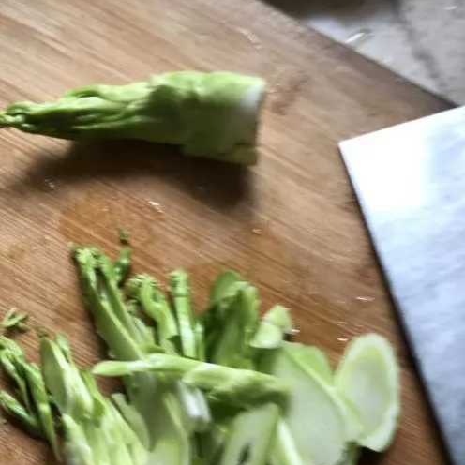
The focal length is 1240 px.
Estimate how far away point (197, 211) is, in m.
0.580
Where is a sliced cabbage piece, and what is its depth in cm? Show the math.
Location: (371, 388)
Endpoints: (364, 335), (381, 451)
Size in pixels = √((381 − 364)² + (451 − 335)²) = 117 px
Real size ≈ 5.2 cm
Distance = focal length × real size ÷ size in pixels = 1240 × 5.2 ÷ 117 = 55.1 cm
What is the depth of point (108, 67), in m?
0.599
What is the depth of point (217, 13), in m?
0.606
